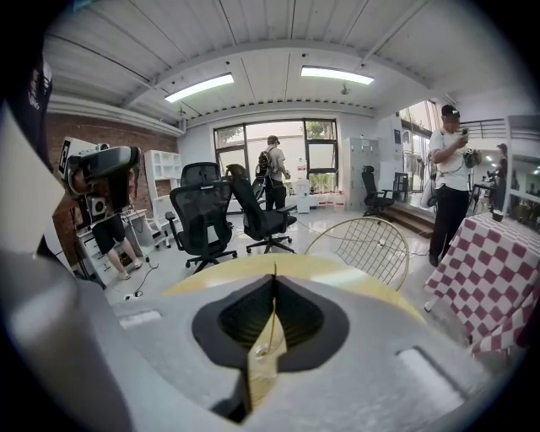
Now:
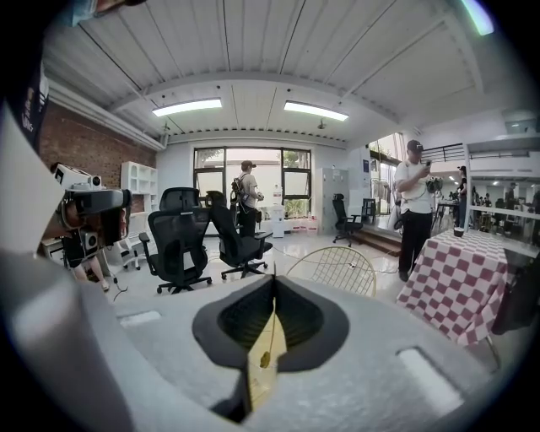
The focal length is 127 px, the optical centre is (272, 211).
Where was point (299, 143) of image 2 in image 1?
[322, 113]
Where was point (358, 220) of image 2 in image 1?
[389, 196]
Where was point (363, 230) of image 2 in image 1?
[394, 207]
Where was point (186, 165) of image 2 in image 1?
[207, 147]
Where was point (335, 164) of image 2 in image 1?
[363, 133]
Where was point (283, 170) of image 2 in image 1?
[307, 142]
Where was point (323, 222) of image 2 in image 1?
[351, 197]
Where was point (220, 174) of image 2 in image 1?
[242, 151]
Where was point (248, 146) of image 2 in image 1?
[268, 120]
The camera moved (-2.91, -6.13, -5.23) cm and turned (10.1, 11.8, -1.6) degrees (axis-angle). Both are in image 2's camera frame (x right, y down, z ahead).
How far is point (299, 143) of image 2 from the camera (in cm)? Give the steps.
Same point in image 1: (322, 113)
Lens distortion: too large to triangulate
Estimated depth ≈ 370.6 cm
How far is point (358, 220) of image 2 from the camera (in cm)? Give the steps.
Same point in image 1: (389, 196)
Lens distortion: too large to triangulate
Estimated depth ≈ 360.5 cm
